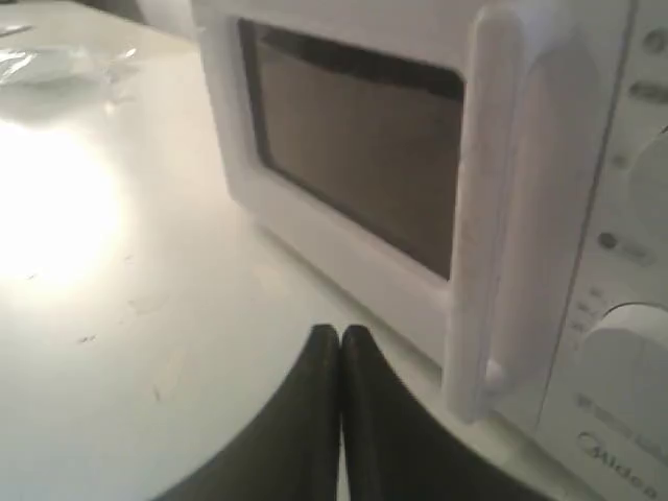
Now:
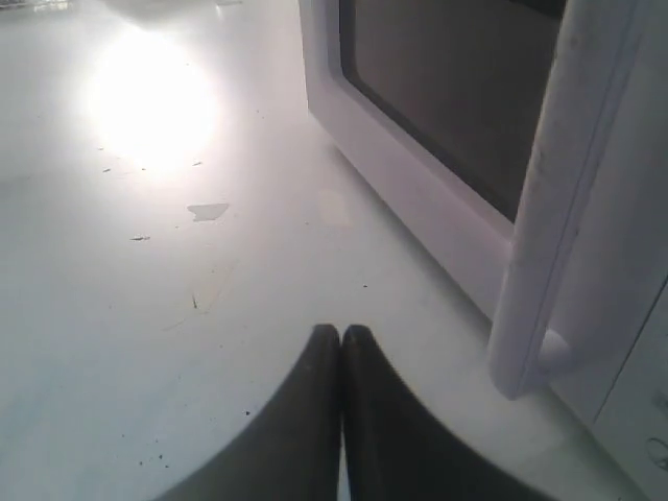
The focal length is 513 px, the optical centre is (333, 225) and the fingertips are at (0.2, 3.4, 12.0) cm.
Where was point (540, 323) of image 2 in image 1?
[483, 353]
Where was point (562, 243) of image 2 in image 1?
[490, 289]
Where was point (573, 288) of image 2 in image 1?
[500, 322]
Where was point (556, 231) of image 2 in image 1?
[485, 280]
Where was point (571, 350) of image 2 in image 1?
[506, 371]
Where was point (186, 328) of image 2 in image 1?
[155, 418]
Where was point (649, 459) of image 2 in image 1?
[583, 452]
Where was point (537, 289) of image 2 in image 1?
[477, 327]
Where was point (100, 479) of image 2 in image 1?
out of view
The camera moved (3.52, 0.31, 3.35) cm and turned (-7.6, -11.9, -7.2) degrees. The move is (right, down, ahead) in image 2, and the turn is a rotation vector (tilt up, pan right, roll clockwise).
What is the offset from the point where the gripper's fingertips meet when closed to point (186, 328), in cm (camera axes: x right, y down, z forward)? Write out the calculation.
In image 1: (155, 418)
Lens distortion: small
Corrected for the turn = (155, 418) rotated by (7.6, 11.9, 7.2) degrees = (255, 321)
Shift in x = 255 − 186 = 69 px
Pixels from centre = 255 − 333 = -78 px
Depth = (focal length × move right − pixels from centre × move ahead) / shift = (513 × 3.52 − (-78) × 3.35) / 69 = (1805.76 − (-261.3)) / 69 = 2067.06 / 69 = 30.0 cm
Right of the camera = (x − centre x) × depth / focal length = (186 − 333) × 30.0 / 513 = -8.6 cm
Down from the camera = (y − centre y) × depth / focal length = (328 − 225) × 30.0 / 513 = 6.0 cm
From the fingertips = (right, down, depth) − fingertips = (-8.6, 6.0, 30.0) − (0.2, 3.4, 12.0) = (-8.8, 2.6, 18.0) cm
Is that point where the fingertips would close? no
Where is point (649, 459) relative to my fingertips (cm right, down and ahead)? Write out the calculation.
In image 1: (583, 452)
Lens distortion: small
Corrected for the turn = (583, 452) rotated by (7.6, 11.9, 7.2) degrees = (682, 435)
Shift in x = 682 − 649 = 33 px
Pixels from centre = 682 − 333 = 349 px
Depth = (focal length × move right − pixels from centre × move ahead) / shift = (513 × 3.52 − 349 × 3.35) / 33 = (1805.76 − 1169.15) / 33 = 636.61 / 33 = 19.3 cm
Right of the camera = (x − centre x) × depth / focal length = (649 − 333) × 19.3 / 513 = 11.9 cm
Down from the camera = (y − centre y) × depth / focal length = (459 − 225) × 19.3 / 513 = 8.8 cm
From the fingertips = (right, down, depth) − fingertips = (11.9, 8.8, 19.3) − (0.2, 3.4, 12.0) = (11.7, 5.4, 7.3) cm
Is that point where the fingertips would close? no
